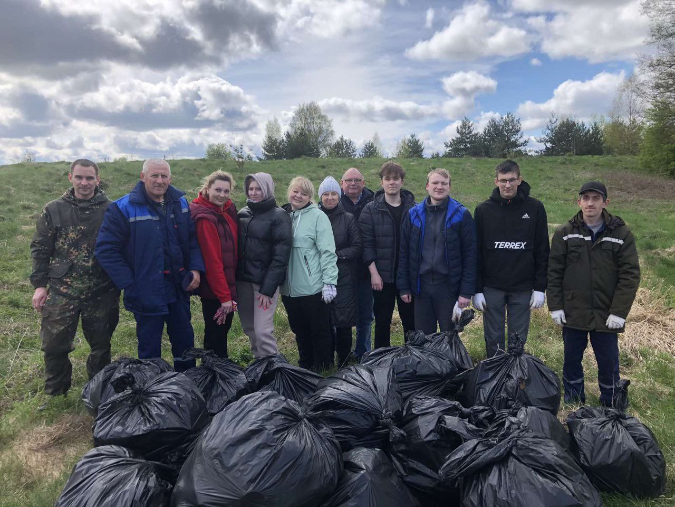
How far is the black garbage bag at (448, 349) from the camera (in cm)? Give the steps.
Opposite edges: (428, 335), (473, 365)
Actual span ≈ 39.0 cm
Span in pixels = sqrt((473 - 428)^2 + (365 - 335)^2) = 54 px
Focal length ≈ 410 px
Distance = focal length * actual span / span in pixels = 410 * 39.0 / 54 = 296.1 cm
